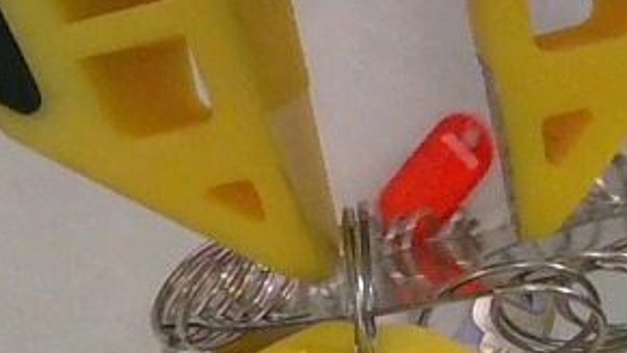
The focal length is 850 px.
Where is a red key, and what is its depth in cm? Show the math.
Position in the image: (452, 159)
Edge pixels: (405, 218), (482, 124)
Apparent span = sqrt((482 - 405)**2 + (218 - 124)**2) = 122 px
Actual span ~ 3.8 cm
Distance = focal length * actual span / apparent span = 850 * 3.8 / 122 = 26.5 cm
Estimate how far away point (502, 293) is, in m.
0.25
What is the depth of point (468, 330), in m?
0.26
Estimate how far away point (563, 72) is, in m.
0.08
